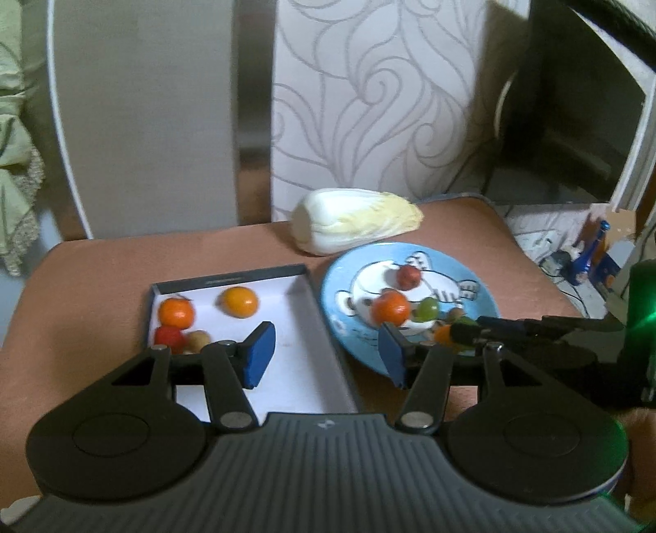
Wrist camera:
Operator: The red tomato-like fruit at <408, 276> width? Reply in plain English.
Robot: Just about 29 mm.
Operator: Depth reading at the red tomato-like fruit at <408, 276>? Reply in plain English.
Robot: Roughly 343 mm.
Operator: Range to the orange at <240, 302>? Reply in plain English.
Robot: Its depth is about 292 mm.
